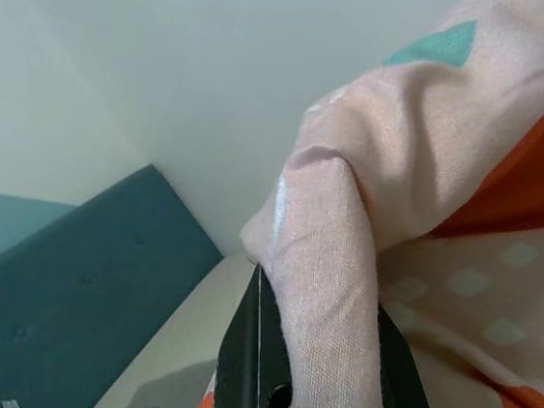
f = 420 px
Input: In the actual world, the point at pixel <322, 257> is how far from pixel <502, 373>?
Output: approx. 5.9 centimeters
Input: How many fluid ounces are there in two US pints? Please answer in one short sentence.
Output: Two US pints contain 32 US fluid ounces.
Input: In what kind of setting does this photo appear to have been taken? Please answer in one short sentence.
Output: It appears to have been taken indoors, beside a plain, pale wall.
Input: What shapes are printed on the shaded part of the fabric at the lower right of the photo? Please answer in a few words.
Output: Pale diamond-like shapes
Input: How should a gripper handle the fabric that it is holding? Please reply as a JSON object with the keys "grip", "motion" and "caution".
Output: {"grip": "firm enough to prevent slipping", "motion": "slow and smooth", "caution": "avoid snagging or overstretching the cloth"}
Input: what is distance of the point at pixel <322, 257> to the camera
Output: approx. 6.9 centimeters
